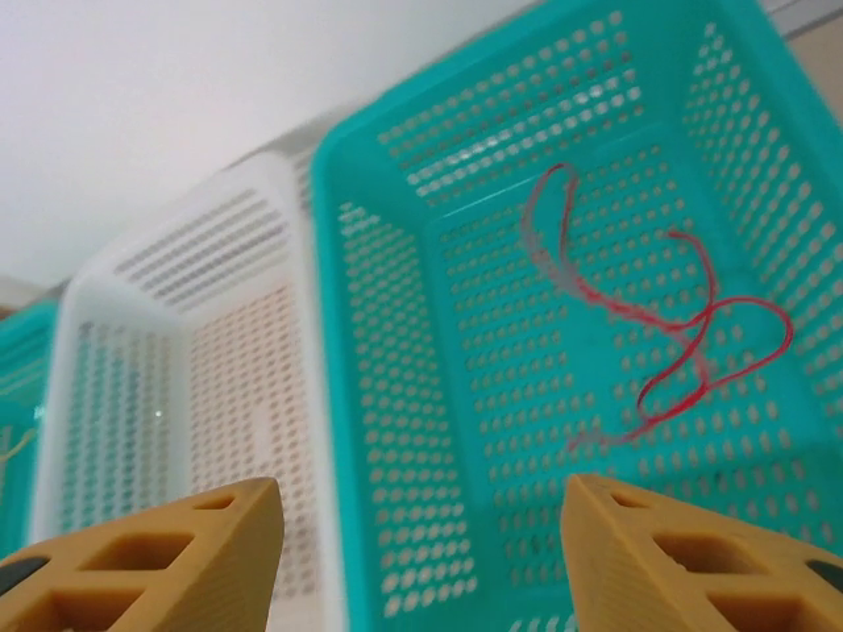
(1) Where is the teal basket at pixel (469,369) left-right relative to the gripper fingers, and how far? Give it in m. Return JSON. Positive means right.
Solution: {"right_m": 0.032}
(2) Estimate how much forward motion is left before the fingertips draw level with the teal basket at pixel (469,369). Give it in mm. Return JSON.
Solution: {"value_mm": 240}
